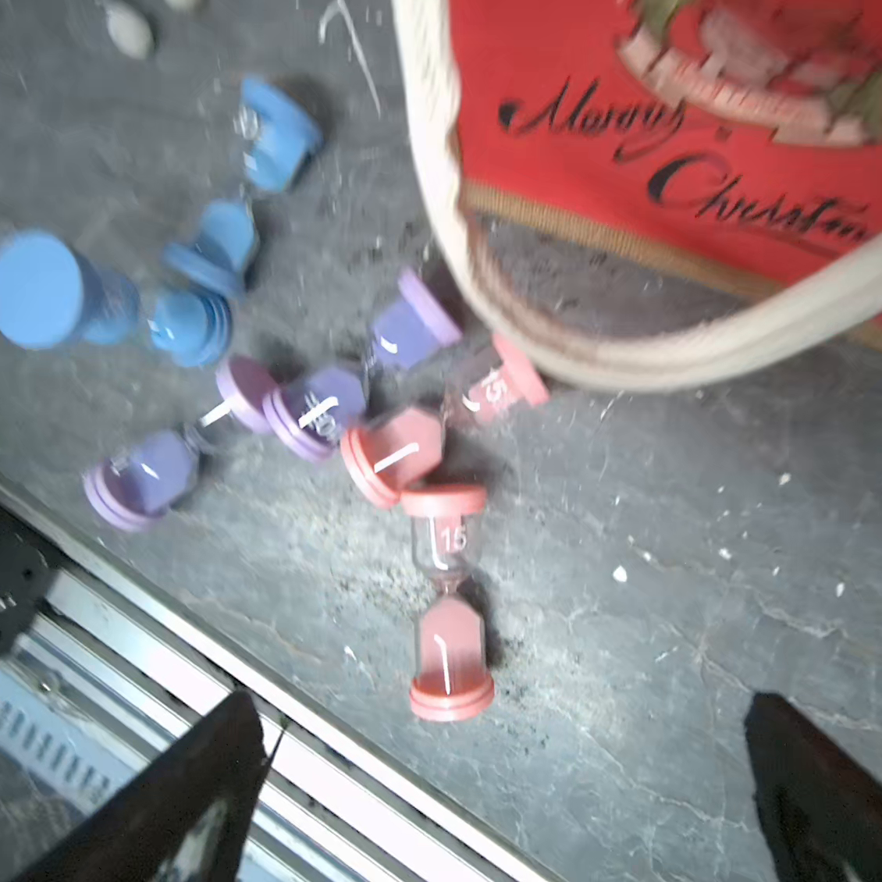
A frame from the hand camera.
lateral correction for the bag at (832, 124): right by 9.7 centimeters
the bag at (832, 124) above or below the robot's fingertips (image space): above
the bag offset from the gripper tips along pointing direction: 12.2 centimeters
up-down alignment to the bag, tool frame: up by 9.1 centimeters
